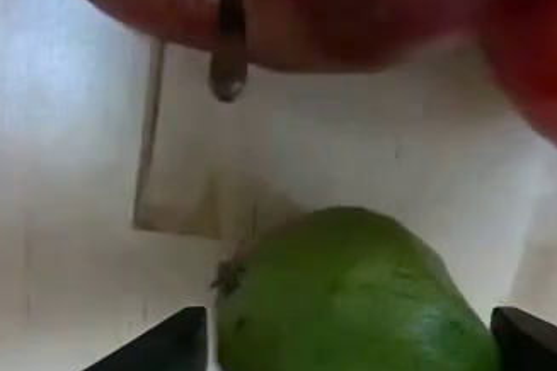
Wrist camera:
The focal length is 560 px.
How far apart sideways are the gripper tips and the green round fruit at [355, 349], and in what direction in centimeters?
left: 0.4 cm
Looking at this photo, what's the depth of the green round fruit at [355, 349] in centimeters?
8.3 cm
